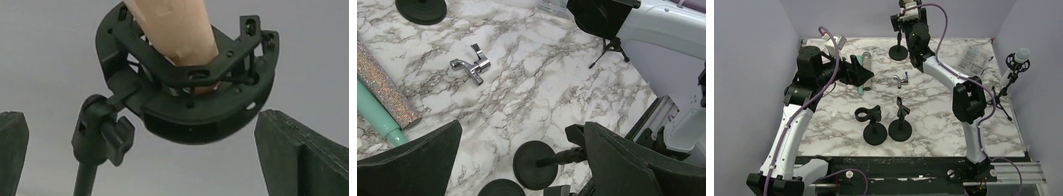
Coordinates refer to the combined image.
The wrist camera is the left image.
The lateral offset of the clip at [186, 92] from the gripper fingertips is 2.2 centimeters right.
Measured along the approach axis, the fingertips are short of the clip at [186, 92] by 4.5 centimeters.
